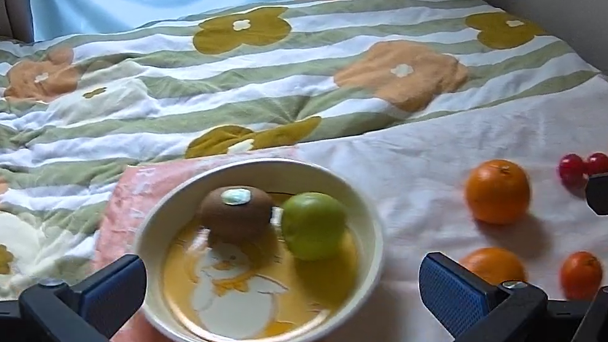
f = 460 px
[request] Which side of the image, left or right, is nearer to the pink printed cloth at (126, 213)?
[reply] Left.
[request] If the camera swivels sideways, in which direction, left or right, does the pink printed cloth at (126, 213) get centred before it is lost?
[reply] Left.
